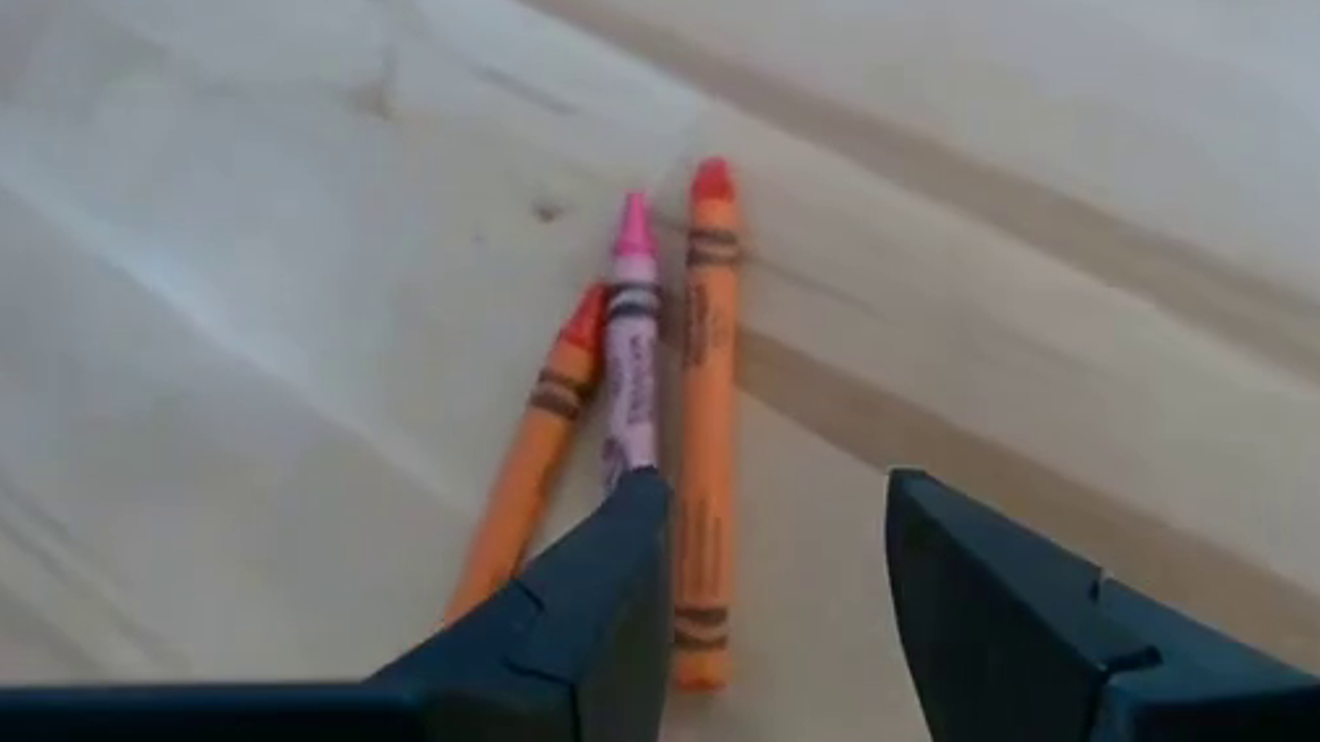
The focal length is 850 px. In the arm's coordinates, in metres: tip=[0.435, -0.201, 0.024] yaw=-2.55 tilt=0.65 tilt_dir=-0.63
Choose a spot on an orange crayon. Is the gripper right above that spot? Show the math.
Orange crayon: pixel (704, 560)
Spot straight below the gripper: (823, 519)
Gap right in the image ≈ -0.018 m
Gap up in the image ≈ -0.007 m
Image right, in the arm's axes = (cos(yaw), sin(yaw)) = (cos(-2.55), sin(-2.55)) = (-0.830, -0.558)
Image up, in the arm's axes = (-sin(yaw), cos(yaw)) = (0.558, -0.830)
Move = gap right * image right + gap up * image up = -0.018 * (-0.830, -0.558) + (-0.007) * (0.558, -0.830) = (0.011, 0.016) m
Goal = tip + move = (0.435, -0.201) + (0.011, 0.016) = (0.446, -0.185) m
Distance to move = sqrt(0.011^2 + 0.016^2) = 0.019 m
Lined up (within 0.02 m)? 0.019 < 0.02, so yes
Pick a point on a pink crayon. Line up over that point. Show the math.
Pink crayon: pixel (633, 278)
Spot straight below the gripper: (823, 519)
Gap right in the image ≈ -0.030 m
Gap up in the image ≈ 0.041 m
Image right, in the arm's axes = (cos(yaw), sin(yaw)) = (cos(-2.55), sin(-2.55)) = (-0.830, -0.558)
Image up, in the arm's axes = (-sin(yaw), cos(yaw)) = (0.558, -0.830)
Move = gap right * image right + gap up * image up = -0.030 * (-0.830, -0.558) + 0.041 * (0.558, -0.830) = (0.048, -0.017) m
Goal = tip + move = (0.435, -0.201) + (0.048, -0.017) = (0.483, -0.218) m
Distance to move = sqrt(0.048^2 + (-0.017)^2) = 0.051 m
Lined up to begin with (within 0.02 m)? 0.051 >= 0.02, so no
